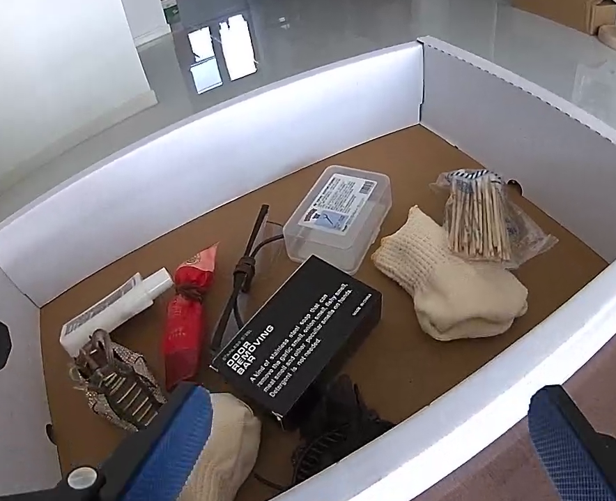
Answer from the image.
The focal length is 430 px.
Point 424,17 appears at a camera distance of 2.37 metres.
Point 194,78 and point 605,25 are 2.46 metres apart.
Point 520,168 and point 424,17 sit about 2.54 metres from each other.
